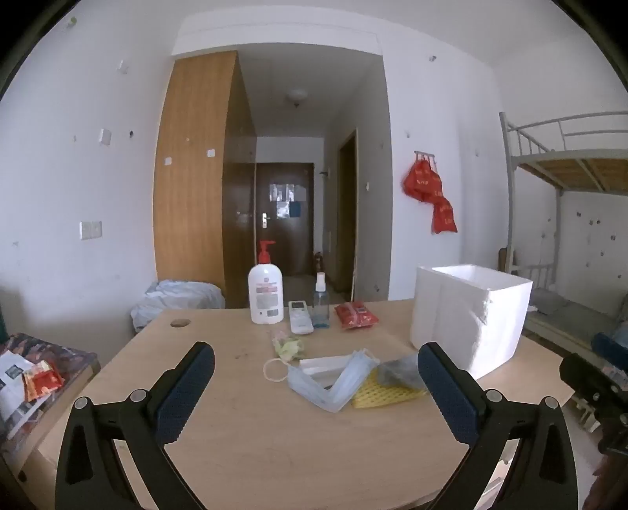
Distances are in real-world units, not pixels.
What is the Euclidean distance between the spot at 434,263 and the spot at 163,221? 2.19 m
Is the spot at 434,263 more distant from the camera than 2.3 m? no
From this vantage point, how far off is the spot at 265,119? 2.98 m
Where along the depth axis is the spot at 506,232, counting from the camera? 1.91 m
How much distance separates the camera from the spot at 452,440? 0.20 m
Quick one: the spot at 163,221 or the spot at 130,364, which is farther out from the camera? the spot at 163,221
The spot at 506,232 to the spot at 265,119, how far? 3.44 m
